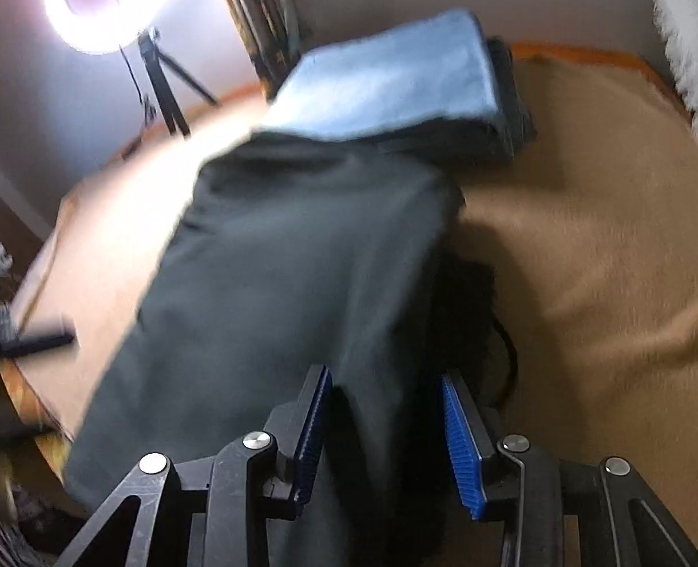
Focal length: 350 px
Q: Does the tripod located at (162, 84) lie beyond 110 cm of the camera?
A: No
Q: Does the spot at pixel (123, 466) lie beyond 40 cm of the camera?
A: No
Q: Does the spot at pixel (626, 352) lie beyond 30 cm of the camera?
A: No
Q: Does the folded light blue cloth located at (393, 81) lie beyond 20 cm of the camera?
A: Yes
